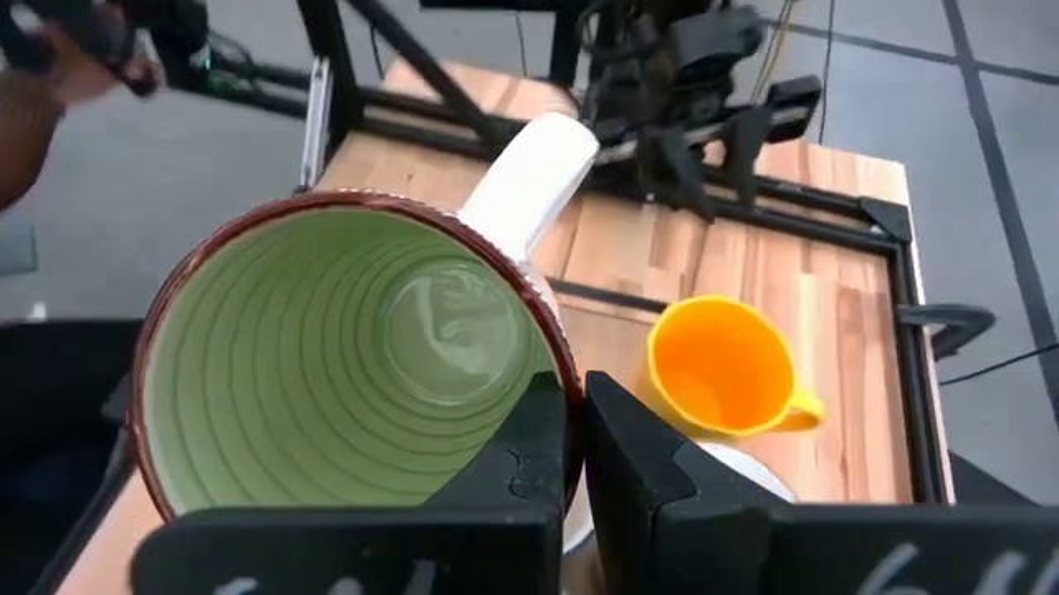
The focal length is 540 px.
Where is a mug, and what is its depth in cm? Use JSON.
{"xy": [351, 337], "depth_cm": 14.7}
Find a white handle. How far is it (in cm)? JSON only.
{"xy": [527, 187], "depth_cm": 12.5}
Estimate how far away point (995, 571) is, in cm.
3.6
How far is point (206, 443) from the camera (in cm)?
11.6
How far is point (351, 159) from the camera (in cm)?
72.4
